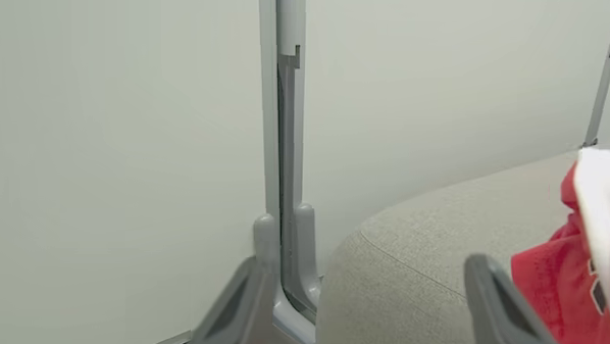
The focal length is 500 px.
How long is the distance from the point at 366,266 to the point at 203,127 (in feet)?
1.07

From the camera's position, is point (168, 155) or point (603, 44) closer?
point (168, 155)

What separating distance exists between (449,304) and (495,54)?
77.1 cm

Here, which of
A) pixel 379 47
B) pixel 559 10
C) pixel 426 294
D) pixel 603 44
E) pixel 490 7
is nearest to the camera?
pixel 426 294

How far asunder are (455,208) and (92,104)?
442 mm

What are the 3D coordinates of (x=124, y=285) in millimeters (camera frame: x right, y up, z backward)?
(-246, -159, -716)

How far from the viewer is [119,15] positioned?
0.63 m

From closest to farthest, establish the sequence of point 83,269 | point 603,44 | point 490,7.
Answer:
point 83,269 → point 490,7 → point 603,44

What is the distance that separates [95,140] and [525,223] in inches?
20.14

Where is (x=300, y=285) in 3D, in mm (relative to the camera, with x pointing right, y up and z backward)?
(-7, -207, -897)

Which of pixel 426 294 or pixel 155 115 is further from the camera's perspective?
pixel 155 115

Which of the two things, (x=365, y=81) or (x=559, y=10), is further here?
(x=559, y=10)

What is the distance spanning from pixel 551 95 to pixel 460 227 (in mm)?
889

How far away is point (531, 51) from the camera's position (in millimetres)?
1122

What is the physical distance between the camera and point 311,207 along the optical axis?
87.8cm

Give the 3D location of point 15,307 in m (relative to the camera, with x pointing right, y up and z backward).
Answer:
(-0.348, -0.167, -0.639)

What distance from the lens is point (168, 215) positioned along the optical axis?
2.388ft

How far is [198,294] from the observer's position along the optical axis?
0.79 m

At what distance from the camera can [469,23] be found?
97.2cm

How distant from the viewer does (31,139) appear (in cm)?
60.7

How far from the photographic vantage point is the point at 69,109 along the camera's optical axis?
623 millimetres

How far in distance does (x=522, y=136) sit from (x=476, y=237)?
82.8cm

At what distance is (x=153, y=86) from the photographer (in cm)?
67.1
